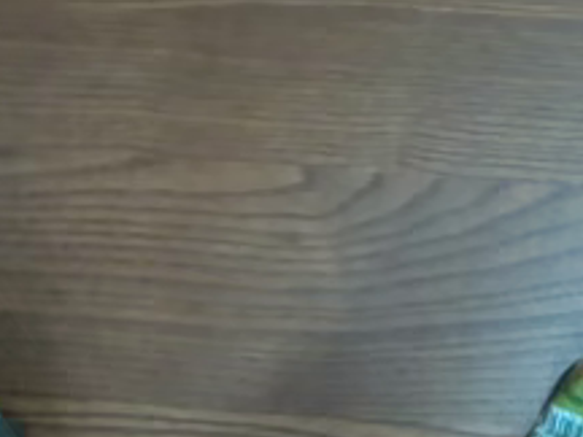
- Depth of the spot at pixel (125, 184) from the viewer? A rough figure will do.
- 0.47 meters.
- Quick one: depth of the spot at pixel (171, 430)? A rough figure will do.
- 0.43 meters.
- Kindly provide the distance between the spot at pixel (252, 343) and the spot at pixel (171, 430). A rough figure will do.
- 0.05 meters.
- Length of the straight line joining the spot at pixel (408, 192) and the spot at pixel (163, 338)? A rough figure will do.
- 0.14 meters.
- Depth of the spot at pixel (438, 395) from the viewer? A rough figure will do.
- 0.41 meters.
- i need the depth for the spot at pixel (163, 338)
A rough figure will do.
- 0.45 meters.
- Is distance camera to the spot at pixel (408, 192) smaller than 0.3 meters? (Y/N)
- N.
